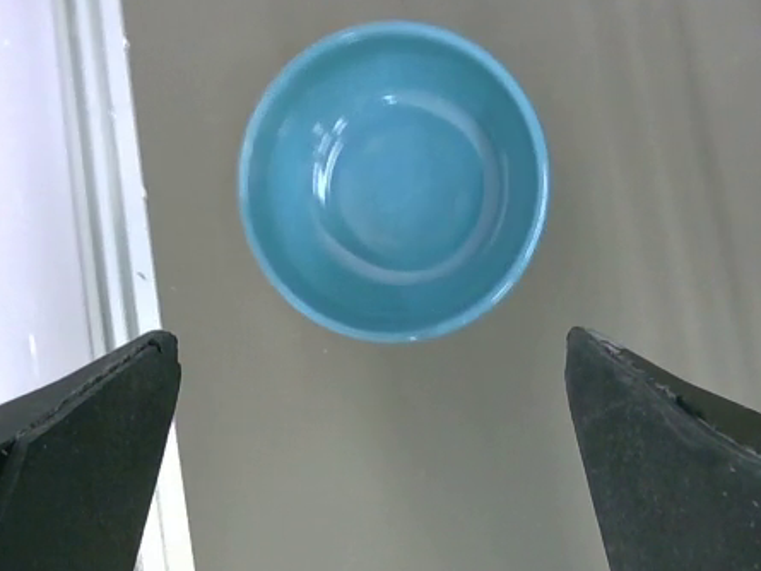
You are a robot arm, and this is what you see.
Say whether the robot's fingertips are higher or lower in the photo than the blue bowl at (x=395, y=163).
Lower.
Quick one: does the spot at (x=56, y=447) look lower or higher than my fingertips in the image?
Lower.
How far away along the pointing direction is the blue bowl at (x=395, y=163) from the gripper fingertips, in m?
Roughly 0.135 m.
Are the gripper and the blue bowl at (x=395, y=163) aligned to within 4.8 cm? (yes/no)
No.
